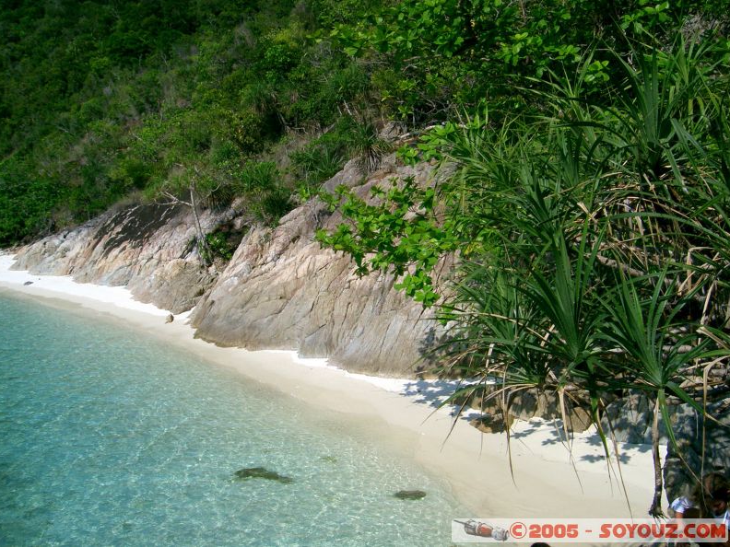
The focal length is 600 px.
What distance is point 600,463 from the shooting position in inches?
250

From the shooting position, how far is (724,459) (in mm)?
4919

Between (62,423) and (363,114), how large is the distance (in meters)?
11.3

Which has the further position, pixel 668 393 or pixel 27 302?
pixel 27 302

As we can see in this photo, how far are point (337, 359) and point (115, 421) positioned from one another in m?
3.72

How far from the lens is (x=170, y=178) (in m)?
19.5

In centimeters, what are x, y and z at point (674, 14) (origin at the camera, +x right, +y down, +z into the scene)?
(354, -297, 685)

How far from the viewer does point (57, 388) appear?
32.4 feet

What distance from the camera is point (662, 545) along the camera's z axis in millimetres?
4742

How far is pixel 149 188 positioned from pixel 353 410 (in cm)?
1504

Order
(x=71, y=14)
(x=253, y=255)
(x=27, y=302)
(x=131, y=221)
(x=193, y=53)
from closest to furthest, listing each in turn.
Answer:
(x=253, y=255) → (x=27, y=302) → (x=131, y=221) → (x=193, y=53) → (x=71, y=14)

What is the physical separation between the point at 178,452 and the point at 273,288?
18.6ft

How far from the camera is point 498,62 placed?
726 cm

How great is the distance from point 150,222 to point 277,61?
283 inches

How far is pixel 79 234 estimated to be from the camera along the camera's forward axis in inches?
877

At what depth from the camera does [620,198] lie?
4565mm

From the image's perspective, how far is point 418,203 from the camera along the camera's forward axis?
11.9 meters

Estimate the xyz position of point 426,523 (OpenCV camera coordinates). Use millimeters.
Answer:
(583, 2380, 5688)

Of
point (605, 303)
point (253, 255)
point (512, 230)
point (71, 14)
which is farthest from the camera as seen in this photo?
point (71, 14)

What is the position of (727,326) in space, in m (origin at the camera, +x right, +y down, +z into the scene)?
(2.70, 0.39, 4.45)

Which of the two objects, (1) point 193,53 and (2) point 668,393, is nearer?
(2) point 668,393

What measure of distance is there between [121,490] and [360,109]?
507 inches
